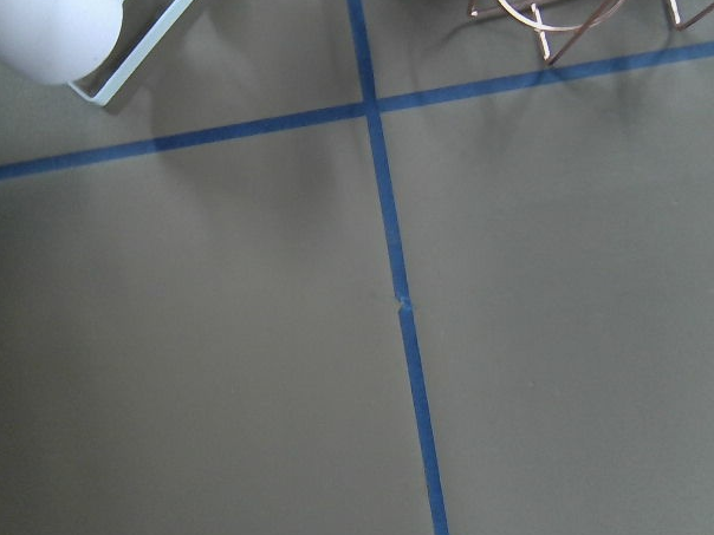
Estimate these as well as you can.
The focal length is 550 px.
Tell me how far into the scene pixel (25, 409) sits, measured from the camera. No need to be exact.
~386 millimetres
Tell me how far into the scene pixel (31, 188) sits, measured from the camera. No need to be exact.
~382 millimetres
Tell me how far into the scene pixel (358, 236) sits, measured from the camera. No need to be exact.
~375 millimetres
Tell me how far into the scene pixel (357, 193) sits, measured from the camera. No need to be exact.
~374 millimetres
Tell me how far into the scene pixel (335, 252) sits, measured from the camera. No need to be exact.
~376 millimetres
